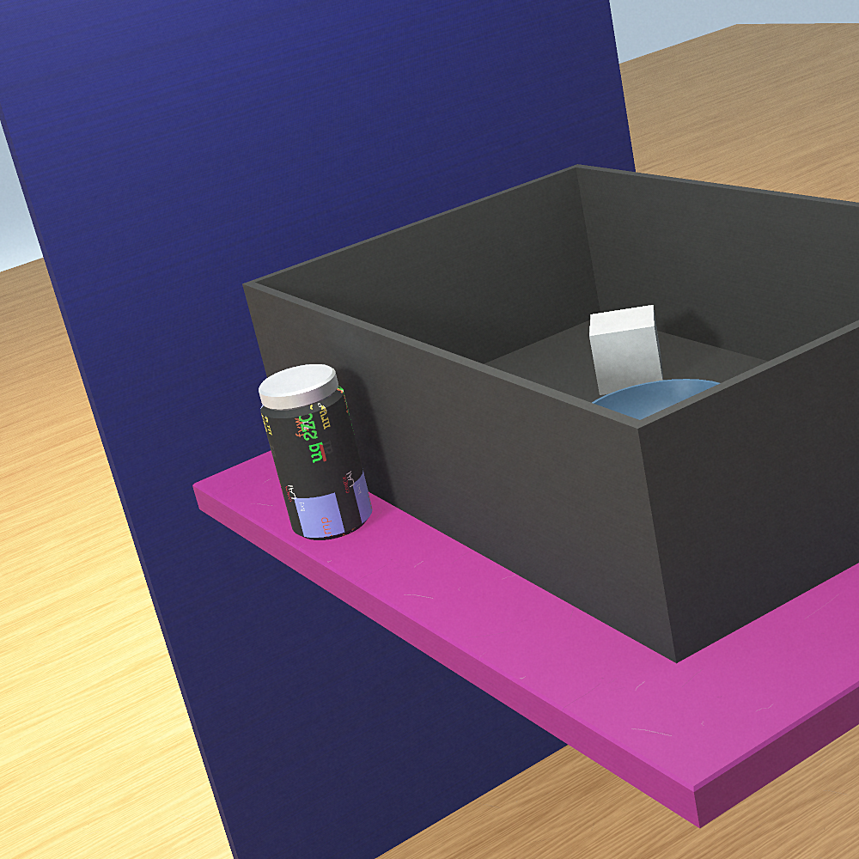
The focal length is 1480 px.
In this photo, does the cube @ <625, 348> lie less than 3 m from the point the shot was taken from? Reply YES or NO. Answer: YES
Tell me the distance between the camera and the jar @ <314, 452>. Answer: 1.21 m
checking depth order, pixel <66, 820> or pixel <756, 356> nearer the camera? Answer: pixel <756, 356>
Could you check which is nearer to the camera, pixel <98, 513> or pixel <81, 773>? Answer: pixel <81, 773>
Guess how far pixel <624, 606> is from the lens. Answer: 1.00 m
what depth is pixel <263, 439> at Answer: 1.69 m
